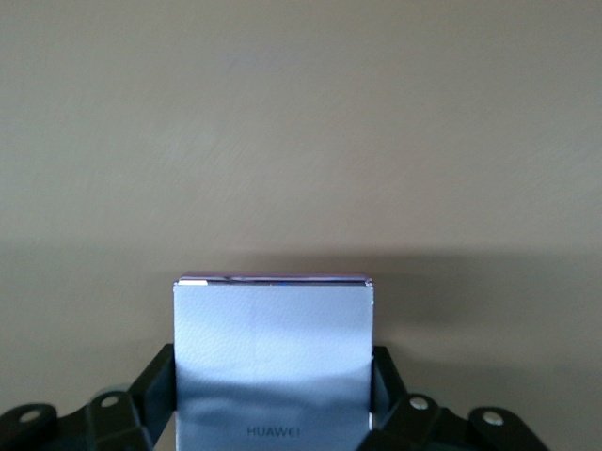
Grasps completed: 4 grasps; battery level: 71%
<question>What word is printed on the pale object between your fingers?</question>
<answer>HUAWEI</answer>
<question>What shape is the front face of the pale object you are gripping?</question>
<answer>Rectangular, with straight sides</answer>
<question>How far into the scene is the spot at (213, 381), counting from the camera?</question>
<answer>about 0.131 metres</answer>
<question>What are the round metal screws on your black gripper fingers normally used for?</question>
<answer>Fastening parts together</answer>
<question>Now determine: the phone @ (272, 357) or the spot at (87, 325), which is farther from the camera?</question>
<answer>the spot at (87, 325)</answer>
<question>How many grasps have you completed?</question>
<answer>4 grasps</answer>
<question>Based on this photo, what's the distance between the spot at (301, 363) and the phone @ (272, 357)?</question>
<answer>about 0.011 metres</answer>
